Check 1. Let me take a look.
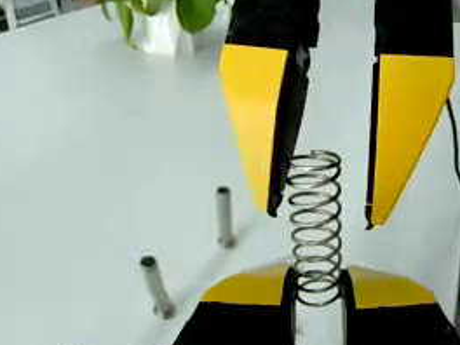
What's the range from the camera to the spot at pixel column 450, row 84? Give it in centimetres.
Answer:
About 7.8 cm.
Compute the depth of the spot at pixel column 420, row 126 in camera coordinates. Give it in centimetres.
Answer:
About 8.3 cm.
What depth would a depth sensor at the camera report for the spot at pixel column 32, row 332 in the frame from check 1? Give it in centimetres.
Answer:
About 23.5 cm.
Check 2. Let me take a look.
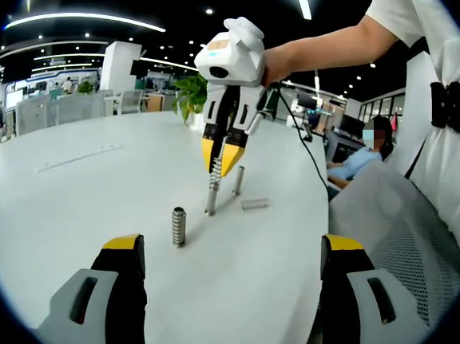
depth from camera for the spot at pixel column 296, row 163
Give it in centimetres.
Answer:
About 59.7 cm.
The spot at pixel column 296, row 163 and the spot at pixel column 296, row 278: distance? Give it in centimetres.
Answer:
About 48.2 cm.
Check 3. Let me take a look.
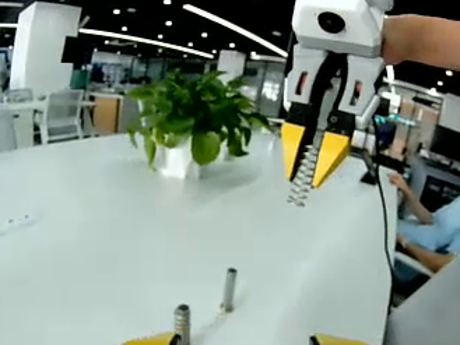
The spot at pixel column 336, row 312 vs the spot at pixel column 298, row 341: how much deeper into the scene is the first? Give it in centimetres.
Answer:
About 5.8 cm.
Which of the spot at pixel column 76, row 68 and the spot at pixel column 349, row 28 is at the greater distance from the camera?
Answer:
The spot at pixel column 76, row 68.
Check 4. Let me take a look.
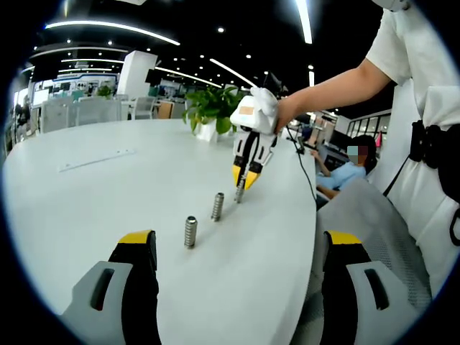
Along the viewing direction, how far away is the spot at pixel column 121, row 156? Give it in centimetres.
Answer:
About 38.0 cm.
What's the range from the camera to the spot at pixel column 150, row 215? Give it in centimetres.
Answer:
About 22.9 cm.
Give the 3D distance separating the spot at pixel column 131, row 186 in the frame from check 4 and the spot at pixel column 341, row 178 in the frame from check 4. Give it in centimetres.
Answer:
About 120.7 cm.
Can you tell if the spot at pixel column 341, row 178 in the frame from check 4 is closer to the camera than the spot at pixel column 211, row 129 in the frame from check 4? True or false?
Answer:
False.
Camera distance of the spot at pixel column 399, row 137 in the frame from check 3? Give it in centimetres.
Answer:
About 447.2 cm.
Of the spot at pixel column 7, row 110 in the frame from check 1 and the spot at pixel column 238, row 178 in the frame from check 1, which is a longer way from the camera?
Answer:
The spot at pixel column 7, row 110 in the frame from check 1.
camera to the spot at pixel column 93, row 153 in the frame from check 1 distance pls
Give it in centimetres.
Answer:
About 42.5 cm.
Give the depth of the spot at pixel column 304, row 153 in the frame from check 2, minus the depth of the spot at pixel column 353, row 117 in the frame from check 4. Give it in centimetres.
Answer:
-388.2 cm.
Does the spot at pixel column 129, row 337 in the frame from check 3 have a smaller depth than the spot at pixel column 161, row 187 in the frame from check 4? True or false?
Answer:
True.
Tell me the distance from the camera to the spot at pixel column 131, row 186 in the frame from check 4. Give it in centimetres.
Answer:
About 27.8 cm.
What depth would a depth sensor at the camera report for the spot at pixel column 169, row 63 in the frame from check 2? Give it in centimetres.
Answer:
About 512.2 cm.
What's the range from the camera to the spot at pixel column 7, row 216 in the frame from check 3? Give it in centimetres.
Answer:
About 44.4 cm.
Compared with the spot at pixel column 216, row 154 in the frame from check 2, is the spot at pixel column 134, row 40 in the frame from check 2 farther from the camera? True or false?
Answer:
True.
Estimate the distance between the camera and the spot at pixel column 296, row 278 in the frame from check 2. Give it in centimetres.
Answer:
About 17.4 cm.
